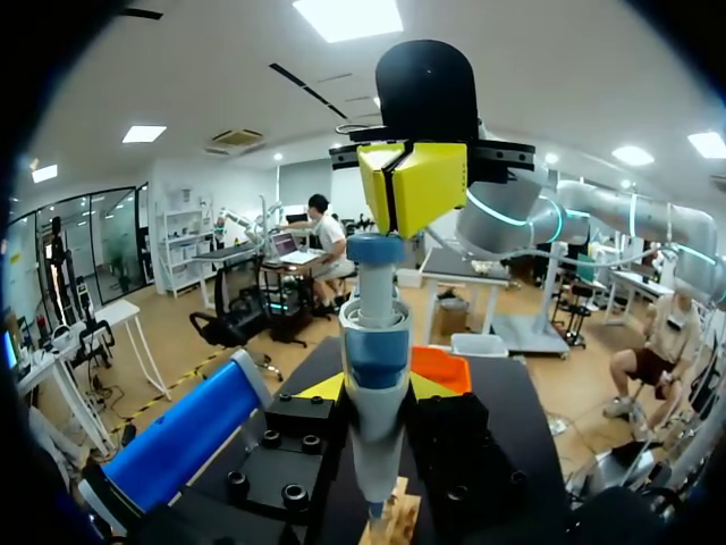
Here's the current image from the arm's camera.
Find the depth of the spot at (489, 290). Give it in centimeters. Approx. 361.7 cm.
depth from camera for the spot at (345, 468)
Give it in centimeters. Approx. 35.2 cm.
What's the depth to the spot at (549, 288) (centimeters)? Approx. 195.1 cm.
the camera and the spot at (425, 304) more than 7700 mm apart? No.
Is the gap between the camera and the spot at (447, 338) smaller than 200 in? Yes.
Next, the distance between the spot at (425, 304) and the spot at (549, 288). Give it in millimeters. Approx. 1620 mm.
